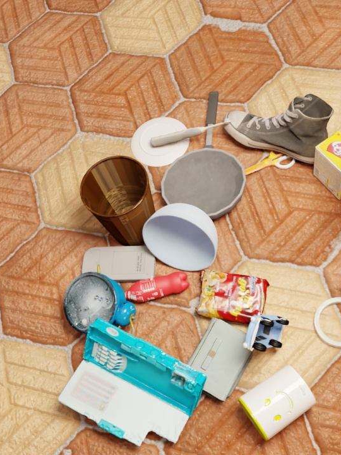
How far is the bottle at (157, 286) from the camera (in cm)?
113.3
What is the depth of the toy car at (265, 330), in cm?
100.6
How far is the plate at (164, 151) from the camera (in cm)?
130.9
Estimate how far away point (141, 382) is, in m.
0.99
